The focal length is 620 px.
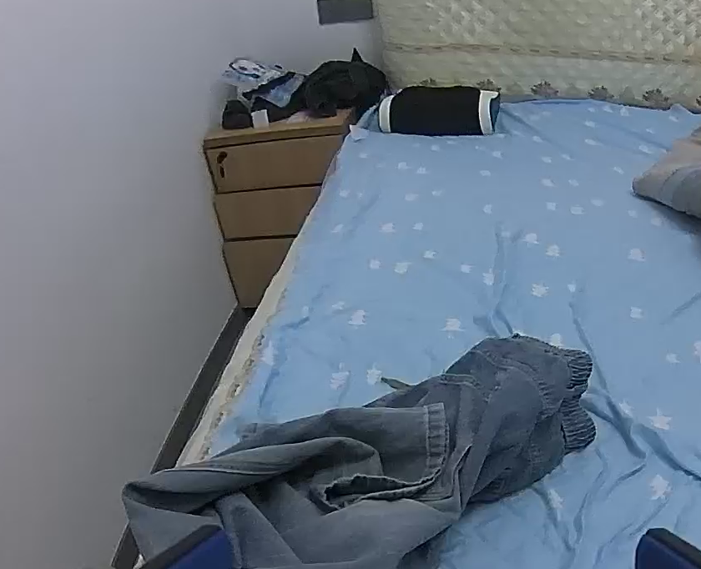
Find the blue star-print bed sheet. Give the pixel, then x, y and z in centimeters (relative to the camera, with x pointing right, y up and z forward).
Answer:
(587,284), at (35.7, 0.7, 89.8)

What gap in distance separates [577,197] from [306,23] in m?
1.071

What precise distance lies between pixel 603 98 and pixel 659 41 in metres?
0.238

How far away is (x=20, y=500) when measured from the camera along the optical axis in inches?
37.20

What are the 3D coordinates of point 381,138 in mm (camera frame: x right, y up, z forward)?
(71, 362, 1514)

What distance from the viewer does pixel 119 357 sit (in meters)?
1.276

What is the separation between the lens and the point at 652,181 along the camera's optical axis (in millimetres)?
1068

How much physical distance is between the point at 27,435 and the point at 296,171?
0.944m

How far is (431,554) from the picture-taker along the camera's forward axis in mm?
535

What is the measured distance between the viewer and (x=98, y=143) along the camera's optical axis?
118.0 cm

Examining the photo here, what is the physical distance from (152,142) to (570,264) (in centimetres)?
96.3

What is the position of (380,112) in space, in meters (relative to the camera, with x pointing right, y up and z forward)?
(0.069, 0.443, 1.553)

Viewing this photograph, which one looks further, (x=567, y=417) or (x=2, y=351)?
(x=2, y=351)

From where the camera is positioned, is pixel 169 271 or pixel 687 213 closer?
pixel 687 213

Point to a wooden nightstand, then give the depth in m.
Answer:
(269, 192), 1.660 m

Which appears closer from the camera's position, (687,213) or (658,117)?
(687,213)

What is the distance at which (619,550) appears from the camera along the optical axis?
20.50 inches

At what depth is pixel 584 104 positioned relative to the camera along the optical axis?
1586mm

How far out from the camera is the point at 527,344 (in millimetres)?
652
